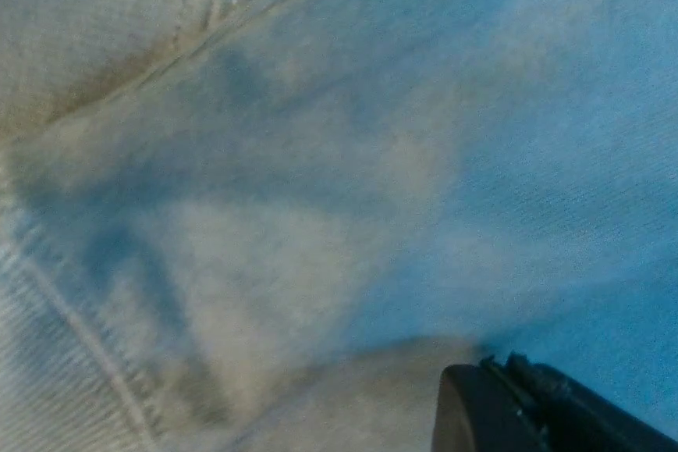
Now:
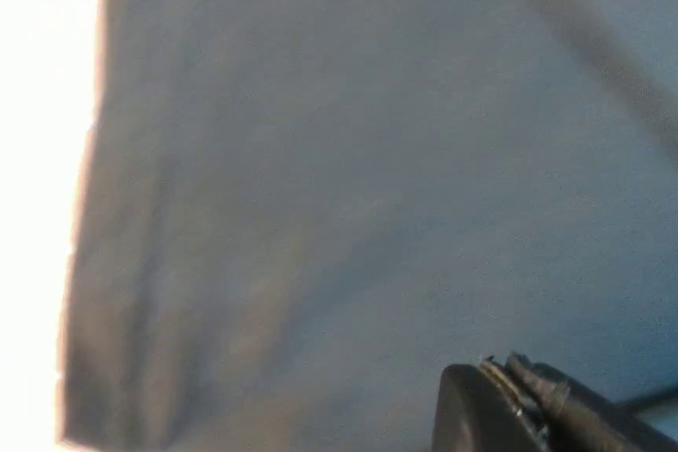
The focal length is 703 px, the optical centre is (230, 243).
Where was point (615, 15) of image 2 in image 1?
out of view
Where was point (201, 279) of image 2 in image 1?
out of view
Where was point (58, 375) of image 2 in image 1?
out of view
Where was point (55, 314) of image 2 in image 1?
out of view
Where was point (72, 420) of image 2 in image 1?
out of view
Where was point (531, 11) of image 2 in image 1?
out of view
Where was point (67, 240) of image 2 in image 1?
out of view
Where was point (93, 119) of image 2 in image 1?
out of view
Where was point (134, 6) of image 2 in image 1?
out of view
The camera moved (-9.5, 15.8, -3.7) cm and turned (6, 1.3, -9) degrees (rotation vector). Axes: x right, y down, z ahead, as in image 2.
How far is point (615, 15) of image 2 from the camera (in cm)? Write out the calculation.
Same point in image 1: out of view, so can't triangulate
Depth by eye: about 18.5 cm
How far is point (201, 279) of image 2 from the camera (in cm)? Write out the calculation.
Same point in image 1: out of view, so can't triangulate
Depth by eye: about 19.2 cm
